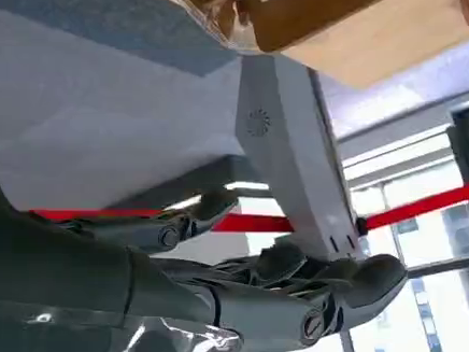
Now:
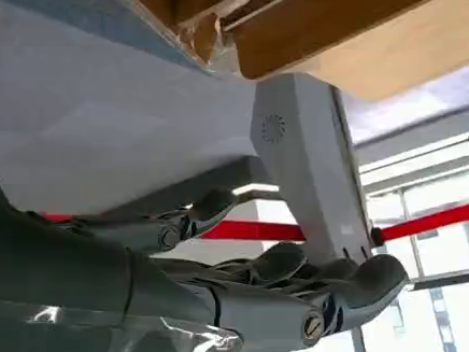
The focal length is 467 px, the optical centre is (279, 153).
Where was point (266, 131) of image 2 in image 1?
[251, 126]
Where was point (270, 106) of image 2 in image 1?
[254, 101]
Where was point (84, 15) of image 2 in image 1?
[66, 15]
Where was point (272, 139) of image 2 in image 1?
[257, 133]
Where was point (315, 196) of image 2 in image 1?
[302, 187]
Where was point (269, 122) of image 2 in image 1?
[254, 117]
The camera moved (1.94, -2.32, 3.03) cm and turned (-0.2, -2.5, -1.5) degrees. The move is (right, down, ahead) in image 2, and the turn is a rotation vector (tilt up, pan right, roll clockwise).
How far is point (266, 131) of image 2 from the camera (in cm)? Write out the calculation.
Match in image 1: (251, 126)
Lens distortion: small
With the camera's turn undone = (251, 126) rotated by (0.2, 2.5, 1.5) degrees = (272, 124)
Disparity in y = 124 − 131 = -7 px, too small to triangulate
Estimated depth ≈ 147.3 cm
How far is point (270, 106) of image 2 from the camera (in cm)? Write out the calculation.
Match in image 1: (254, 101)
Lens distortion: small
With the camera's turn undone = (254, 101) rotated by (0.2, 2.5, 1.5) degrees = (276, 99)
Disparity in y = 99 − 106 = -7 px, too small to triangulate
Estimated depth ≈ 147.7 cm
